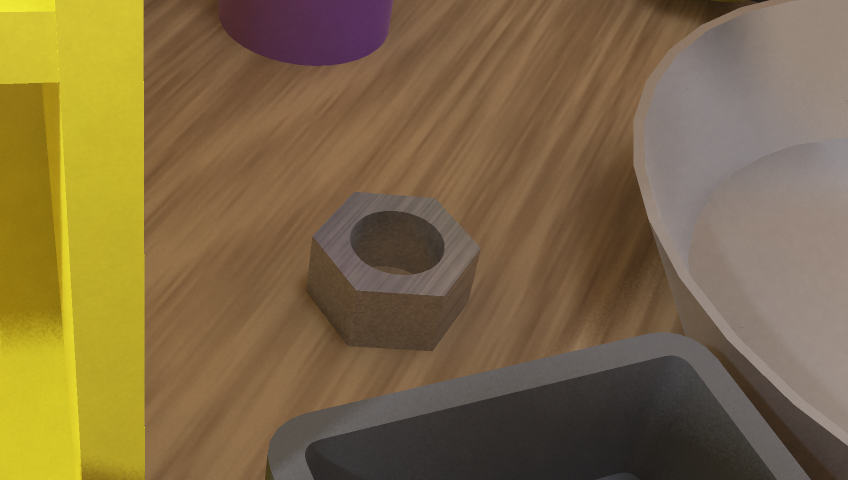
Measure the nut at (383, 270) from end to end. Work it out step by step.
Physical size ≈ 4.3 cm
Edges: (309, 265), (473, 278)
Size in pixels = sqrt((473 - 309)^2 + (278 - 265)^2) = 165 px
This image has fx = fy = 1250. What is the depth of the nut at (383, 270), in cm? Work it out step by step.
Depth = focal length * physical size / size in pixels = 1250 * 4.3 / 165 = 32.6 cm
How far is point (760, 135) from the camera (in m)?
0.406
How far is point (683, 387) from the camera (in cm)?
27.7
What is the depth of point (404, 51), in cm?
43.1
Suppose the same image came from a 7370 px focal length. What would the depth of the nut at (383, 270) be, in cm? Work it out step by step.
Depth = focal length * physical size / size in pixels = 7370 * 4.3 / 165 = 192.1 cm
